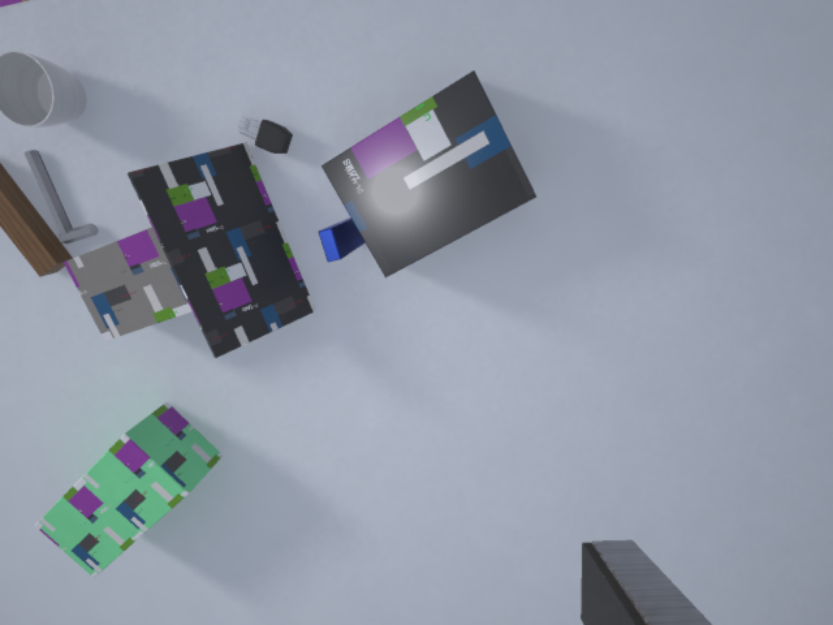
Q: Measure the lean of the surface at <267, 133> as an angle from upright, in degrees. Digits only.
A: 89
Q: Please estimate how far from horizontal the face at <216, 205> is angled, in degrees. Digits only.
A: 45
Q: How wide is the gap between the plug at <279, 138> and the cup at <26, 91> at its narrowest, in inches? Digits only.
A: 4
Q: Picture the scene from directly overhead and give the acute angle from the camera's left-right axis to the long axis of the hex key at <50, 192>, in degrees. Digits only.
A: 74
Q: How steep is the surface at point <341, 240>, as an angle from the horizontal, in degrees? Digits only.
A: 89
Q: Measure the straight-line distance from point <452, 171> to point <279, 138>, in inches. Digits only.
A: 5
